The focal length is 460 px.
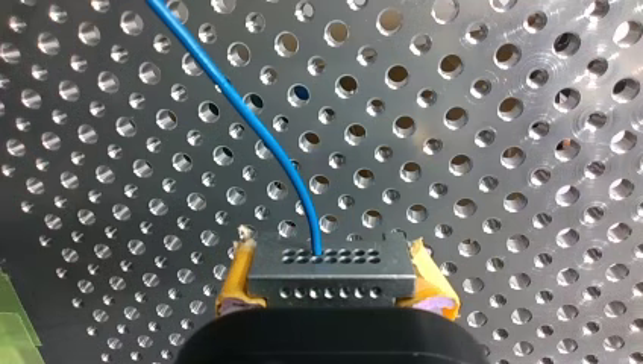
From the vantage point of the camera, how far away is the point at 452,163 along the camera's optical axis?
19.6cm

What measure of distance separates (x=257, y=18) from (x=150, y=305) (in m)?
0.161

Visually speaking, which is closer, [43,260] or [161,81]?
[161,81]

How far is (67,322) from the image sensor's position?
264 millimetres

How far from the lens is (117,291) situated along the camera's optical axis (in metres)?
0.248

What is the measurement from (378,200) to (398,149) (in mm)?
25

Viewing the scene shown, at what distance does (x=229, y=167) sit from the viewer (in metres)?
0.206

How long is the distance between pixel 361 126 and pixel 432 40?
44 mm

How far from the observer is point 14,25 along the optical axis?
19.2 cm

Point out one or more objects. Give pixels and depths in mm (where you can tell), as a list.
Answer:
- black connector [331, 269]
- worktop [502, 152]: 185 mm
- blue cable [252, 125]

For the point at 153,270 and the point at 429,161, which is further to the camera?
the point at 153,270

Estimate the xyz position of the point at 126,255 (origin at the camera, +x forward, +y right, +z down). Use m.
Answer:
(0.236, -0.102, 0.031)

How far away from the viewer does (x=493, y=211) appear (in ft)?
0.643

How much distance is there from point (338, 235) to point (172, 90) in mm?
97

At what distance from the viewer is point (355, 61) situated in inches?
7.01

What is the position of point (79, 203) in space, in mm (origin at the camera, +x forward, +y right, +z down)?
(227, -120, 5)

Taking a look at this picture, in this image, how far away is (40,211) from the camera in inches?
9.15

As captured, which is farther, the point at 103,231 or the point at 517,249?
the point at 103,231
